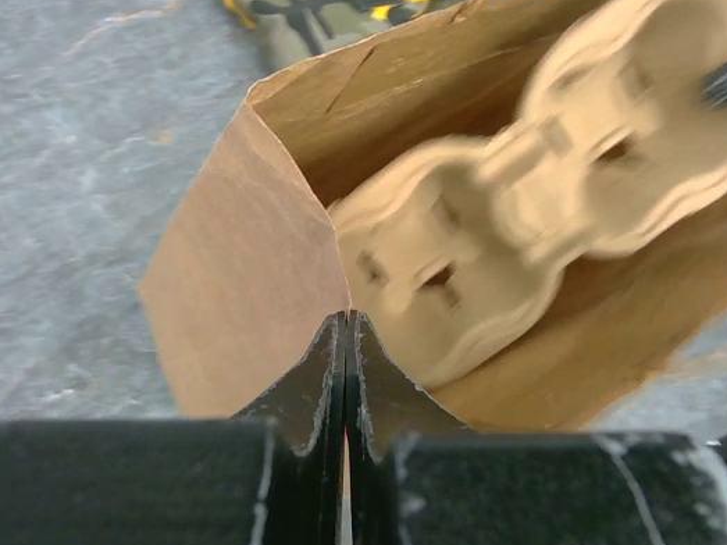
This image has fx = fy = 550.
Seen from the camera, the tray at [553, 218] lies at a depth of 23 cm.
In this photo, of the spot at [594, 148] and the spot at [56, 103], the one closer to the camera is the spot at [594, 148].
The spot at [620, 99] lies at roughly 25 cm from the camera.
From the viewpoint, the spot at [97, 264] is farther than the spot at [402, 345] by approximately 20 cm.
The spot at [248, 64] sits 56 cm from the camera.
